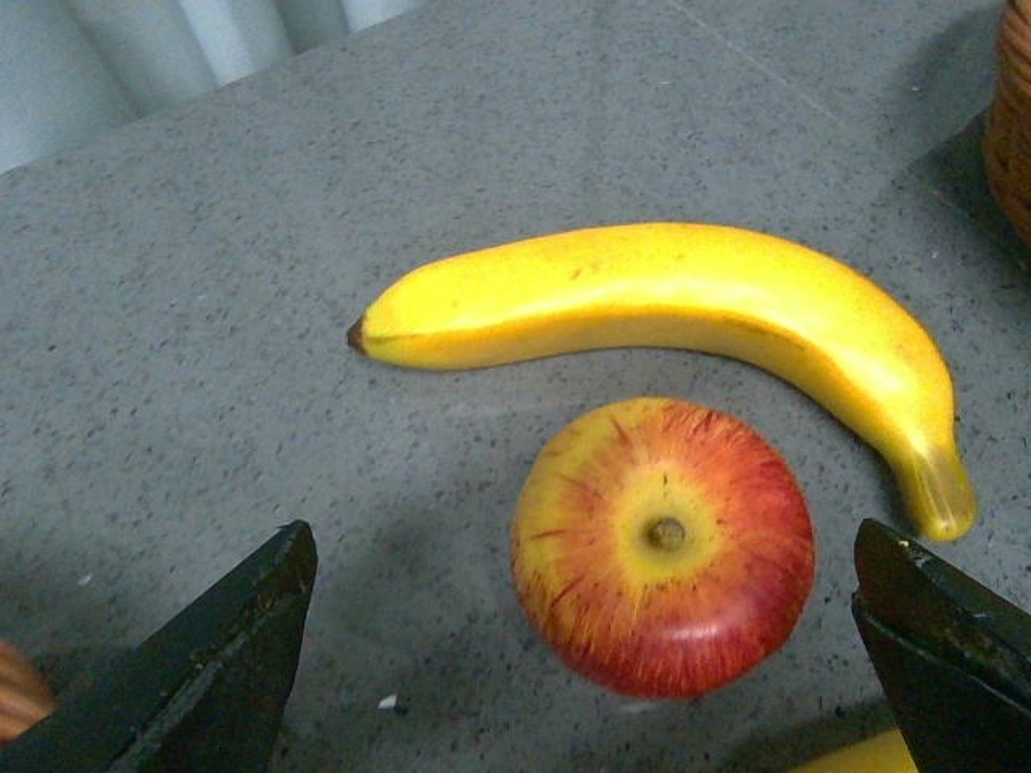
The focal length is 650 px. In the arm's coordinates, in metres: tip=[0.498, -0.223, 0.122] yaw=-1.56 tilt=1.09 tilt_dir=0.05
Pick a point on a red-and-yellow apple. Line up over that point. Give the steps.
Red-and-yellow apple: pixel (664, 551)
Where the gripper would land: (566, 591)
Offset right in the picture: about 0.021 m
Offset up in the picture: about 0.008 m
Picture right, in the arm's axes = (cos(yaw), sin(yaw)) = (cos(-1.56), sin(-1.56)) = (0.011, -1.000)
Picture up, in the arm's axes = (-sin(yaw), cos(yaw)) = (1.000, 0.011)
Move = offset right * picture right + offset up * picture up = 0.021 * (0.011, -1.000) + 0.008 * (1.000, 0.011) = (0.008, -0.021) m
Goal = tip + move = (0.498, -0.223) + (0.008, -0.021) = (0.506, -0.244) m
Length of the move = sqrt(0.008^2 + (-0.021)^2) = 0.022 m
Lined up before the move (within 0.02 m)? 0.022 >= 0.02, so no
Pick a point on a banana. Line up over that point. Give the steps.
Banana: pixel (738, 293)
Where the gripper would land: (566, 591)
Offset right in the picture: about 0.056 m
Offset up in the picture: about 0.095 m
Picture right, in the arm's axes = (cos(yaw), sin(yaw)) = (cos(-1.56), sin(-1.56)) = (0.011, -1.000)
Picture up, in the arm's axes = (-sin(yaw), cos(yaw)) = (1.000, 0.011)
Move = offset right * picture right + offset up * picture up = 0.056 * (0.011, -1.000) + 0.095 * (1.000, 0.011) = (0.096, -0.055) m
Goal = tip + move = (0.498, -0.223) + (0.096, -0.055) = (0.594, -0.278) m
Length of the move = sqrt(0.096^2 + (-0.055)^2) = 0.111 m
Lined up before the move (within 0.02 m)? 0.111 >= 0.02, so no
